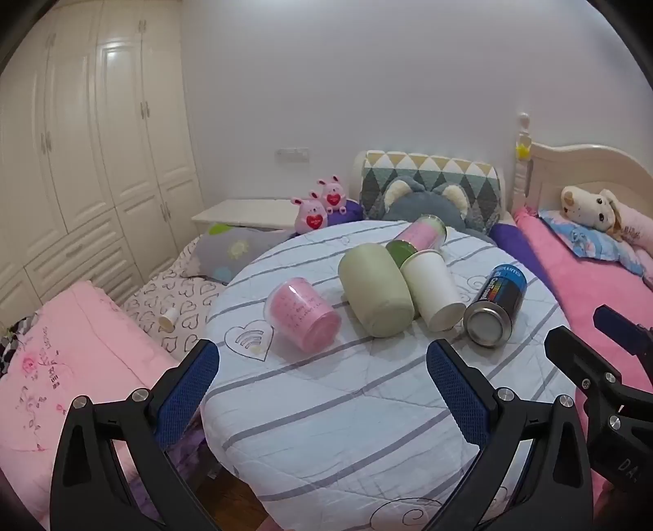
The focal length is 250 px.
Straight-line distance, point x=254, y=391 to point x=284, y=316 (cm)? A rough figure will do. -> 8 centimetres
When you look at this picture and think about how far things are from the camera, which would you say is nearer, point x=261, y=110 or point x=284, y=316? -> Should be point x=284, y=316.
I want to know how far point x=116, y=300 is from the camera. Answer in cm. A rough figure will do. -> Maybe 129 centimetres.
Estimate how far from the lens point x=254, y=391 is. Answer in cm. A rough figure will do. -> I'd say 22 centimetres.
Point x=509, y=342 — depth (cm)? A rough figure will do. -> Around 23 centimetres.
As seen in the photo, which lies farther from the camera: point x=289, y=170 or point x=512, y=141? -> I'd go with point x=289, y=170.
how far is point x=116, y=300 from point x=512, y=141 in real life
Answer in cm. A rough figure will do. -> Just about 251 centimetres.
Tell me the distance between point x=261, y=110 and point x=289, y=170. Answer in cm. A rough figure will do. -> About 43 centimetres apart.
